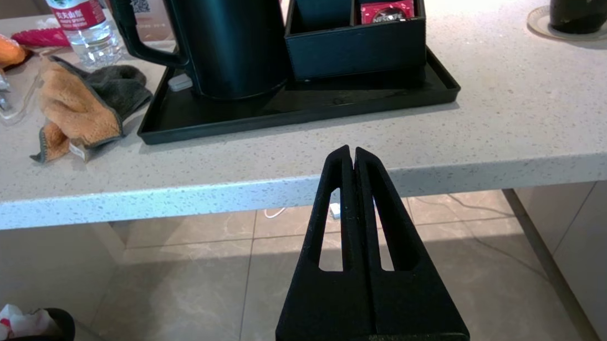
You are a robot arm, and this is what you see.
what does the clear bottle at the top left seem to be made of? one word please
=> plastic
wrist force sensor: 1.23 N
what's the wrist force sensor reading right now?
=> the wrist force sensor reads 1.23 N.
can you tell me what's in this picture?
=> a black gripper points toward a pale speckled counter holding a black tray with a dark jug and a box on it, with cloths and a clear bottle to the left and a tiled floor below.
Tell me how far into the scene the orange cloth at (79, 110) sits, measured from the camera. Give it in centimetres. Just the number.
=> 43.2
